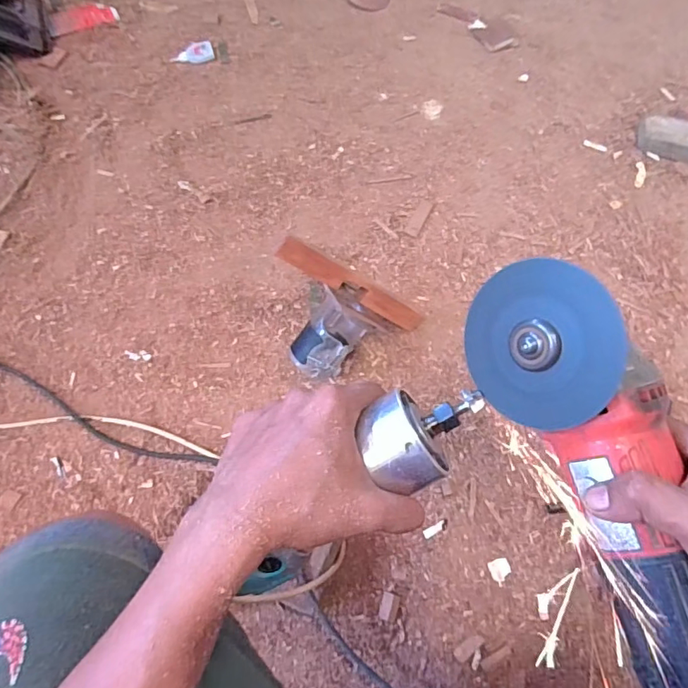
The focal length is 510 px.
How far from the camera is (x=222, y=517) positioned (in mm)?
256

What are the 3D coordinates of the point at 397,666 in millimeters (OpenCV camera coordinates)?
(62, 374, 594)

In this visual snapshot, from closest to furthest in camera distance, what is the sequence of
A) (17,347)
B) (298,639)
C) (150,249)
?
(298,639)
(17,347)
(150,249)

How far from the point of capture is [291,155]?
927 mm

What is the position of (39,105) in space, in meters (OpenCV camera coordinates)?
(-0.568, -0.445, 0.954)

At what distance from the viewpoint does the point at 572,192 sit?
922 millimetres

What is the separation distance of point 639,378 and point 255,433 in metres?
0.22

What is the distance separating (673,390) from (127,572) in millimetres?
779

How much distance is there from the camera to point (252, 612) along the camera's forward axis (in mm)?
611

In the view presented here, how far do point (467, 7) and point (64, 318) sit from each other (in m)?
1.09

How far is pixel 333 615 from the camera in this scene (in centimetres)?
60.9

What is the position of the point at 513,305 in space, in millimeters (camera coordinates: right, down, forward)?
(96, -22, 291)

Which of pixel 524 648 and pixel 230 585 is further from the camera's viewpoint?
pixel 524 648

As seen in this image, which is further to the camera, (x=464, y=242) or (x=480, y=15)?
(x=480, y=15)

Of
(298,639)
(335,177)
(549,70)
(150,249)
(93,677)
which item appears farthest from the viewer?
(549,70)

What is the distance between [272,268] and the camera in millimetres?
818

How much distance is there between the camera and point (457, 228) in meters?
0.87

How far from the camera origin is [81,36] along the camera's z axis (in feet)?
3.42

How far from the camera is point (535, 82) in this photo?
105.7 centimetres

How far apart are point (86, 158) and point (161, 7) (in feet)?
1.52

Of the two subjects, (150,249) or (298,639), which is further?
(150,249)

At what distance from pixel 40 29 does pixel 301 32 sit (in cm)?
51.6

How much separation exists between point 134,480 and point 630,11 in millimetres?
1423
